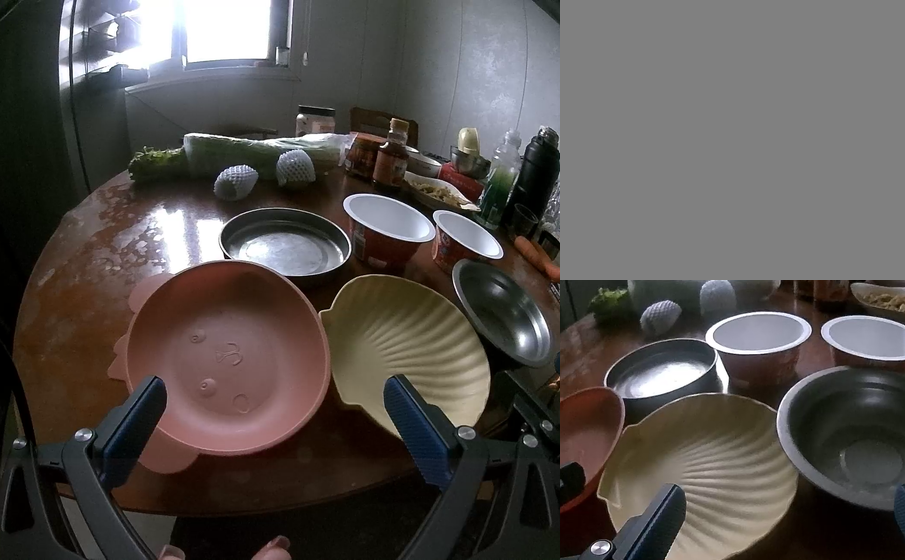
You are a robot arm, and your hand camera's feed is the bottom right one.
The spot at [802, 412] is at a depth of 210 mm.
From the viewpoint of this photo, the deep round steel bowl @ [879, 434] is 217 mm away.
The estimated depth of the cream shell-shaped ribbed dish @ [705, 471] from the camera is 214 mm.
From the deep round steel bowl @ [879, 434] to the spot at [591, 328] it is 591 mm.
